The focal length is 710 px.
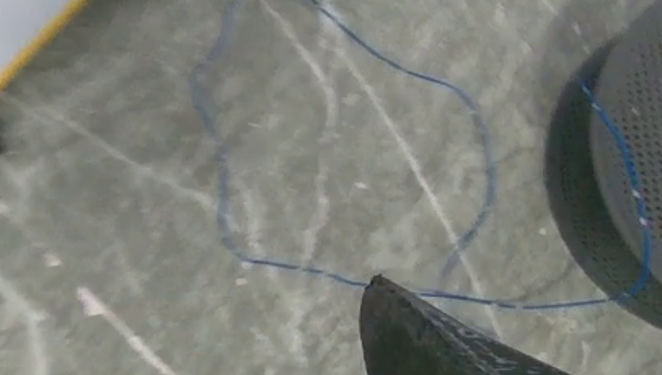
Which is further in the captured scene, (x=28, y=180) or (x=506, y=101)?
(x=506, y=101)

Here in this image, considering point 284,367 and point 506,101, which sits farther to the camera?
point 506,101

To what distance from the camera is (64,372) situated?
0.40 meters

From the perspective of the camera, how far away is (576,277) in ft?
1.45

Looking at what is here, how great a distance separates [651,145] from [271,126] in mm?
203

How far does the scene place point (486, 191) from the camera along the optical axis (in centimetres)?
44.7

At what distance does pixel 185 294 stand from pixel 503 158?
0.21 m

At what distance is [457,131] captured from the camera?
0.45 metres

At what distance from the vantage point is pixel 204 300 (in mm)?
419

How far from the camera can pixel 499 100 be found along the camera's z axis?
1.508 feet

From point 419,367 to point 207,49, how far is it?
370 millimetres

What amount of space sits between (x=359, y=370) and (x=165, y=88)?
0.21 metres

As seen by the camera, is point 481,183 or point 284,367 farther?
point 481,183

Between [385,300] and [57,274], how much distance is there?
334 millimetres

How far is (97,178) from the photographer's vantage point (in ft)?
1.41

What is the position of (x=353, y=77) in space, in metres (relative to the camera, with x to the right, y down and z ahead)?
(0.011, -0.069, 0.455)

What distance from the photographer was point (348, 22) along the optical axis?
0.46m

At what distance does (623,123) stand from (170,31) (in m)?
0.27

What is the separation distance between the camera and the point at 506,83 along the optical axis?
0.46m

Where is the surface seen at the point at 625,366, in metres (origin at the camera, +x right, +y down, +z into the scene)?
(0.162, 0.101, 0.433)

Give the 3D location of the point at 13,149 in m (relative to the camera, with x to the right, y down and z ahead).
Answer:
(-0.204, -0.025, 0.427)
